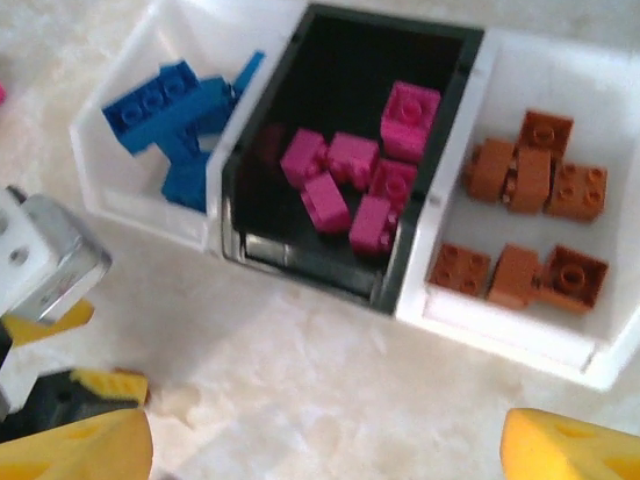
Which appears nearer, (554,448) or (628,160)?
(554,448)

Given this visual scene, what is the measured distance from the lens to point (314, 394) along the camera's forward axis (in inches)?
11.50

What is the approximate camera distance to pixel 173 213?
12.30 inches

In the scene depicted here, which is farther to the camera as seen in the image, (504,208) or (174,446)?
(504,208)

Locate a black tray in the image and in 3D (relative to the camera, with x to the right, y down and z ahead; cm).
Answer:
(301, 260), at (-1.2, 1.3, 28.6)

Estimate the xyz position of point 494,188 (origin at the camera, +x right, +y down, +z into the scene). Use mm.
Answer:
(114, -33, 299)

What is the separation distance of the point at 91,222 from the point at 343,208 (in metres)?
0.217

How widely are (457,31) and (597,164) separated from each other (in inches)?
5.27

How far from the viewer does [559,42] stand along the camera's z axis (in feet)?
0.889

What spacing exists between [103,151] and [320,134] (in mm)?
158

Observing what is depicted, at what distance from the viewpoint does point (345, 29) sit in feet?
1.027

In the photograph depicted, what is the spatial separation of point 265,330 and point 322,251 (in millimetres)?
75

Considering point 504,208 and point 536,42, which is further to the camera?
point 504,208

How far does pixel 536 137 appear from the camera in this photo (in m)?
0.310

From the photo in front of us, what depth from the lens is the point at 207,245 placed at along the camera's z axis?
0.308 meters

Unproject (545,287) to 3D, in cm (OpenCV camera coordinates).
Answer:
(13.6, 2.9, 27.3)

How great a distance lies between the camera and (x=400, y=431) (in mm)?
274

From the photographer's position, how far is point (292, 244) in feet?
0.939

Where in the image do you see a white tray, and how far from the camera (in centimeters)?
(127,196), 32.5 centimeters
